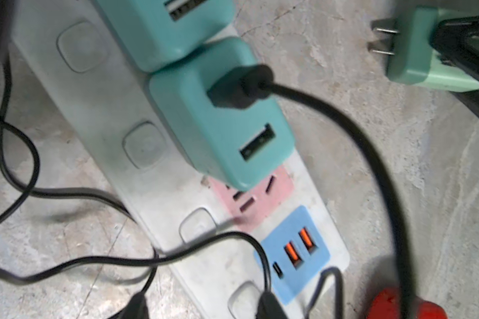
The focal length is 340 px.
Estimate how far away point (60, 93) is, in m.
0.123
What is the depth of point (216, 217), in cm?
14.9
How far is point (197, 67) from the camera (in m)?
0.094
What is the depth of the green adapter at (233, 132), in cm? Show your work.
Real size ≈ 4.1 cm
Endpoints: (191, 55), (260, 181)
Apparent size = √((260 − 191)² + (181 − 55)²) = 144 px
Depth = focal length × real size ÷ apparent size = 340 × 4.1 ÷ 144 = 9.7 cm
